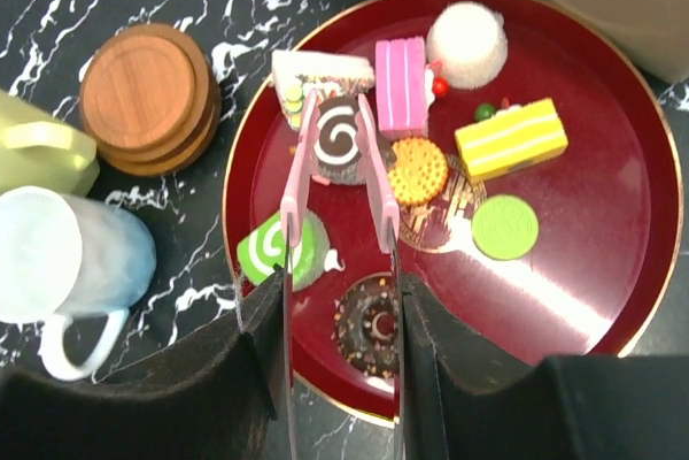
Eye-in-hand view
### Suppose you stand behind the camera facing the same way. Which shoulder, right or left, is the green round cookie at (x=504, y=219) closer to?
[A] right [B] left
A

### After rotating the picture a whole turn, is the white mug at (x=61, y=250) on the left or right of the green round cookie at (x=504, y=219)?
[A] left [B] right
A

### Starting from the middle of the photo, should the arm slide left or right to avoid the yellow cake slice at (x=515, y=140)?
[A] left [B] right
A

